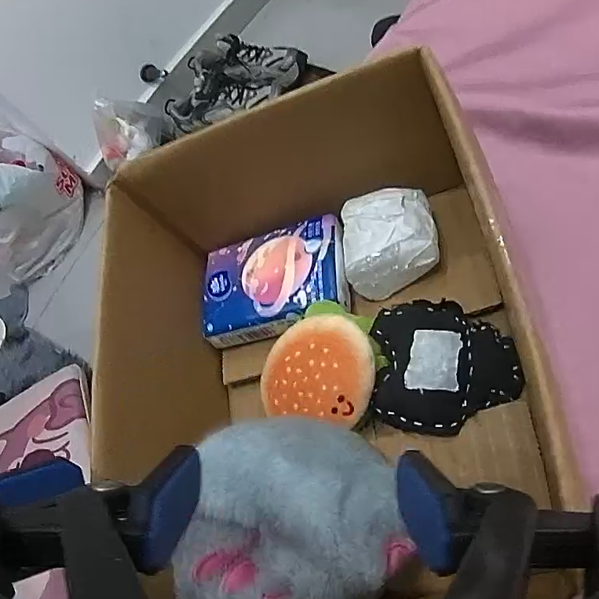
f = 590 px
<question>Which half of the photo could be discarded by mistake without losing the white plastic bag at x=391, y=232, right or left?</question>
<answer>left</answer>
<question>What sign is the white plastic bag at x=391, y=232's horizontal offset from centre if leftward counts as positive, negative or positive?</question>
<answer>negative</answer>
